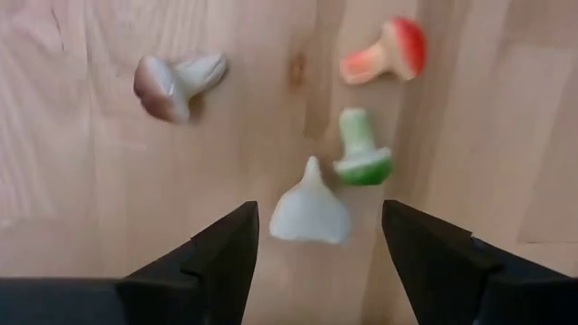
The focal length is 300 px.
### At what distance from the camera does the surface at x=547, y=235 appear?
183 mm

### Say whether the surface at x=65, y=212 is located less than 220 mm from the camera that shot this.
Yep

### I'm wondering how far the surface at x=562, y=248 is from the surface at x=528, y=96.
110 mm

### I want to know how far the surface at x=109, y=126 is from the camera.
128 mm

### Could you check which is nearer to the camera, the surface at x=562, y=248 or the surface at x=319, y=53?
The surface at x=319, y=53

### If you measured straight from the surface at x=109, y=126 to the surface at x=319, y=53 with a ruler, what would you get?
98 mm

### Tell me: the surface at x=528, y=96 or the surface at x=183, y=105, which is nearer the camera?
The surface at x=183, y=105

